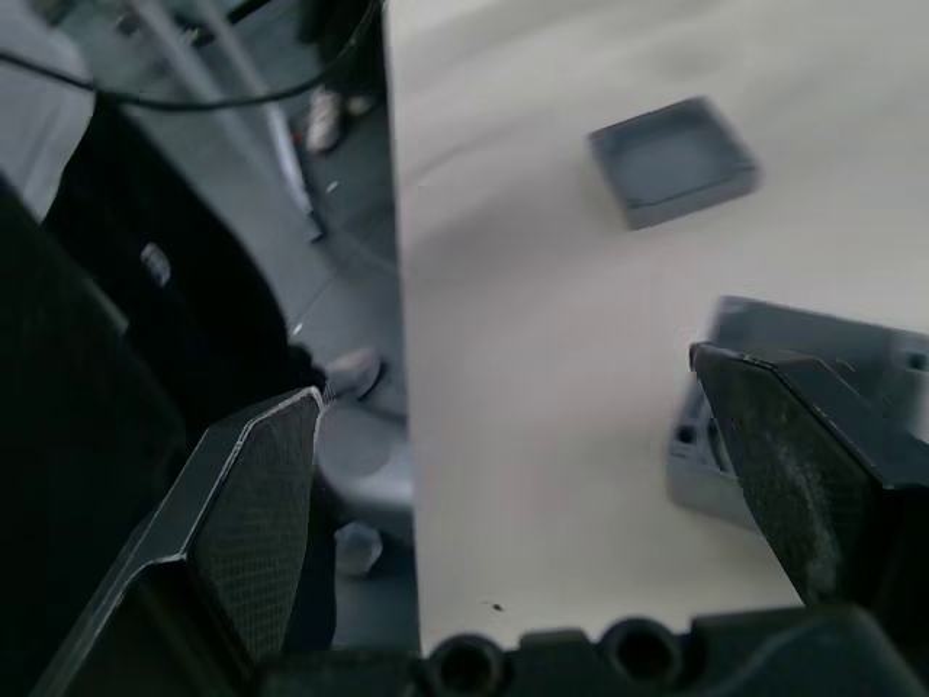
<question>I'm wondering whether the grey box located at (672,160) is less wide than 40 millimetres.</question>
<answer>no</answer>
